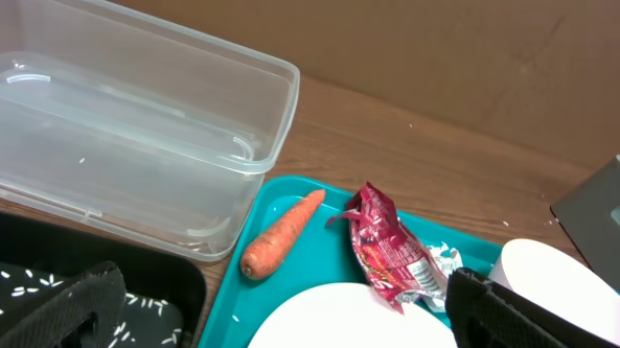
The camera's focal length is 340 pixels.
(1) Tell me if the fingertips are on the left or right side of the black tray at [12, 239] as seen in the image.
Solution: Right
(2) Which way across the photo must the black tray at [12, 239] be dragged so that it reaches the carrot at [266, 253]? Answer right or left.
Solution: Right
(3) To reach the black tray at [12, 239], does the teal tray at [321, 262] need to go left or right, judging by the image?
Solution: Left
